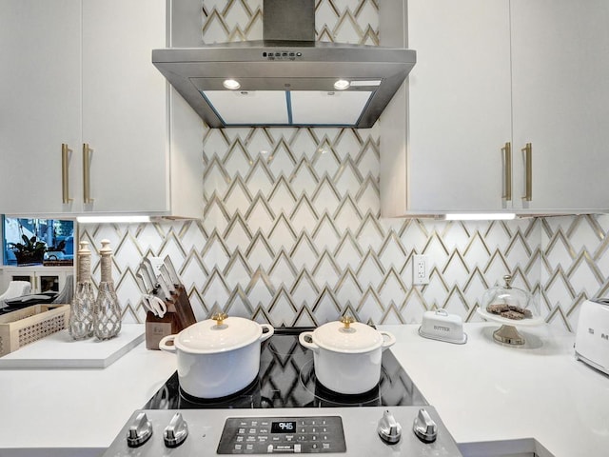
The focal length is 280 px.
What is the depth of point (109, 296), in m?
1.08
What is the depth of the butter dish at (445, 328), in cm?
111.5
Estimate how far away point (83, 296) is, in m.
1.06
